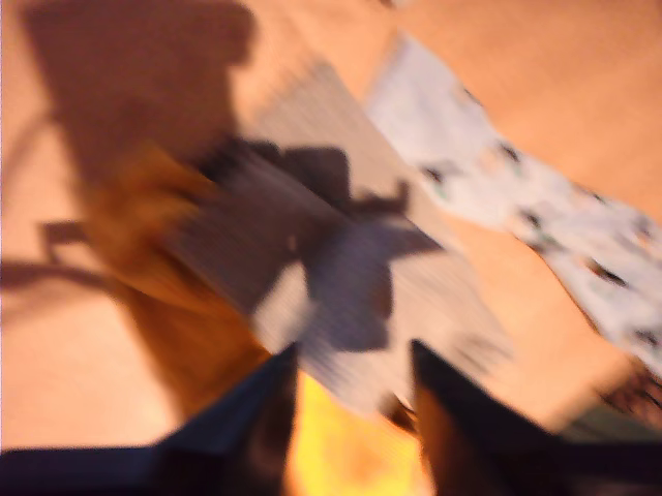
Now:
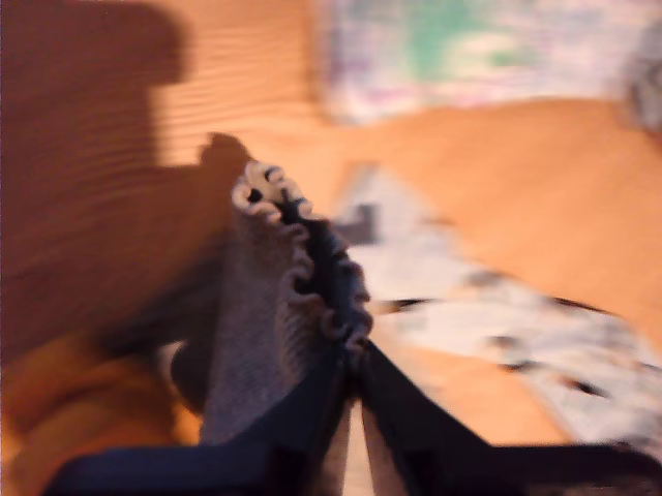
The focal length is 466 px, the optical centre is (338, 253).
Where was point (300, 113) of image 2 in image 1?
out of view
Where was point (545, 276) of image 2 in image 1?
[576, 162]
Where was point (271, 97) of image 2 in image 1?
out of view
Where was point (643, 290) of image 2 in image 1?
out of view
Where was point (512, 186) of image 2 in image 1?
[546, 73]
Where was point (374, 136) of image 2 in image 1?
[412, 19]
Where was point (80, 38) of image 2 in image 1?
out of view
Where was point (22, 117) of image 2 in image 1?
out of view
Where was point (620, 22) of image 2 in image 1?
out of view
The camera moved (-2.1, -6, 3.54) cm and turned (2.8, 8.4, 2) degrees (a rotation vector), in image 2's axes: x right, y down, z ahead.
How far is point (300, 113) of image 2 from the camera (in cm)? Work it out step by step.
In image 1: out of view, so can't triangulate
Depth ~ 22.5 cm
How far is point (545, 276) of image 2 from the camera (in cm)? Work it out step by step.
In image 1: (576, 162)
Lens distortion: small
Without the rotation = (576, 162) rotated by (-2.8, -8.4, -2) degrees = (491, 184)
Disparity in y = 184 - 276 = -92 px
Pixels from centre = 184 - 253 = -69 px
Depth = (focal length * move down - pixels from centre * move ahead) / disparity = (466 * (-6) - (-69) * 3.54) / (-92) = (-2796 - (-244.26)) / (-92) = -2551.74 / (-92) = 27.7 cm
